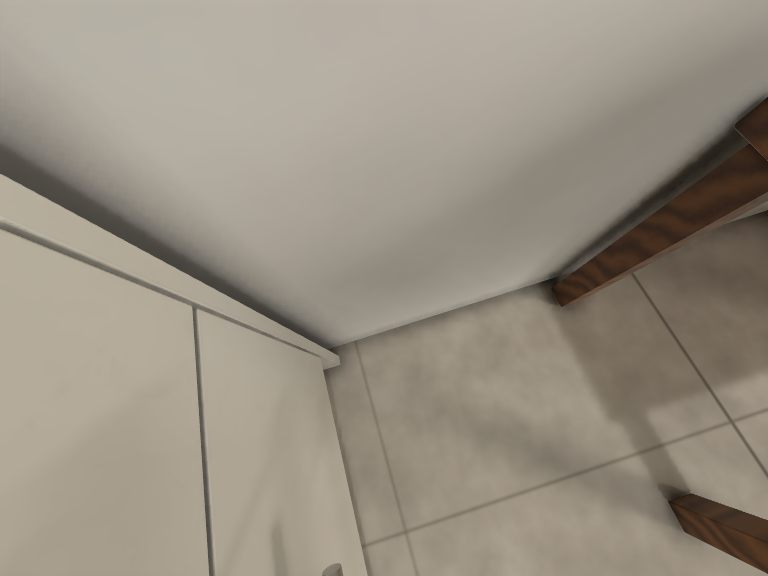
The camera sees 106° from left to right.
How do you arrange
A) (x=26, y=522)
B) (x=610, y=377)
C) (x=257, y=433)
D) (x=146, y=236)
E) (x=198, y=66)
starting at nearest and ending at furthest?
(x=26, y=522) → (x=198, y=66) → (x=146, y=236) → (x=257, y=433) → (x=610, y=377)

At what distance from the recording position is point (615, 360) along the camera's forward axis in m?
0.559

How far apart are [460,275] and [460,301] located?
159 millimetres

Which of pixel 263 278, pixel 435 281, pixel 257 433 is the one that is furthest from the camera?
pixel 435 281

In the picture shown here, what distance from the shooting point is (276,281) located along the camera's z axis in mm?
276

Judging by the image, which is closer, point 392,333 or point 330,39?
point 330,39

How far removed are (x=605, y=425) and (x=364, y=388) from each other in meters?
0.446

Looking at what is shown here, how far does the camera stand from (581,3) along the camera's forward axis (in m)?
0.128

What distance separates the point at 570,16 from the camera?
13.1 cm

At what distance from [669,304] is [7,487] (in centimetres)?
85.2

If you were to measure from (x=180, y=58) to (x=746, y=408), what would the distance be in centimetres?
88.1

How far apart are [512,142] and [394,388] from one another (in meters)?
0.485

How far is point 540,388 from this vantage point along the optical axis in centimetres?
55.3

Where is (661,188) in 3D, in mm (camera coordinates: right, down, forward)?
(333, -120, 347)

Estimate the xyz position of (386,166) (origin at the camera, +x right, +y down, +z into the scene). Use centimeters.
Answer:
(0.2, -7.7, 18.2)

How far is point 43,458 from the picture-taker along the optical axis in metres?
0.090

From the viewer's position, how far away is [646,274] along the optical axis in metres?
0.612

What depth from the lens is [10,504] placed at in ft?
0.263

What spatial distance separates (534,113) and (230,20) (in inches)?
6.55

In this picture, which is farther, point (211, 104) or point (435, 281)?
point (435, 281)

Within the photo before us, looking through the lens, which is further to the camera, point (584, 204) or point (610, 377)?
point (610, 377)

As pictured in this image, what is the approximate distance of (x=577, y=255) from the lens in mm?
515

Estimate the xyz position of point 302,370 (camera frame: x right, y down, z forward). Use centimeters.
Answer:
(-9.9, 10.0, 35.2)
